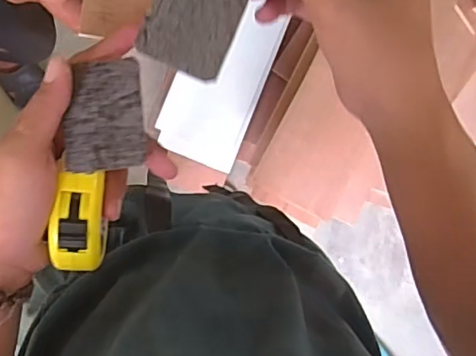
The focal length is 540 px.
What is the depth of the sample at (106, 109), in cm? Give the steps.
Opposite edges: (105, 61), (105, 171)
True size ≈ 6.5 cm
Size in pixels = 171 - 61 = 110 px
Depth = focal length * true size / size in pixels = 540 * 6.5 / 110 = 31.9 cm
